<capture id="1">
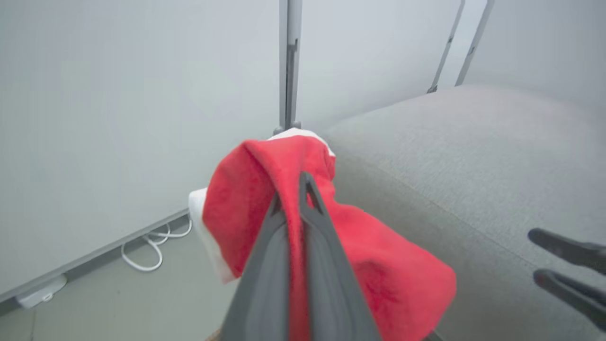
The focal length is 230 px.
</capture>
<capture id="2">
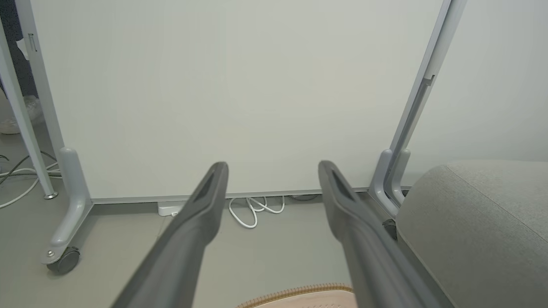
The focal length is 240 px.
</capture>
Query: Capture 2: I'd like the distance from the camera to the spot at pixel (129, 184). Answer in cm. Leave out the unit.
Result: 71.0
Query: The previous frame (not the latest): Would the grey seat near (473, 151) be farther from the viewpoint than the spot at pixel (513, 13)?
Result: no
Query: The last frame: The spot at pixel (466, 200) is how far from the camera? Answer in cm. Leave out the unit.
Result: 48.4
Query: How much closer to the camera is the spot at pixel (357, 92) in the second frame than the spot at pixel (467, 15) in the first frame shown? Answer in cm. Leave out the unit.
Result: 42.2
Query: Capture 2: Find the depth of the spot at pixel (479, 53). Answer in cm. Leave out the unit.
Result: 70.8
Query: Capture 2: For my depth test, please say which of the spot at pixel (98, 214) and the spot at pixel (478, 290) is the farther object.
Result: spot at pixel (98, 214)
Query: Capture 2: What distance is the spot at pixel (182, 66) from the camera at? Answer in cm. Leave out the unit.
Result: 58.1
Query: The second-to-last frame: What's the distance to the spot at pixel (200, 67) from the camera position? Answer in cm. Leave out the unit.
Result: 53.5
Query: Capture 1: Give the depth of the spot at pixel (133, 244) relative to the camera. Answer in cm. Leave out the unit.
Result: 66.3
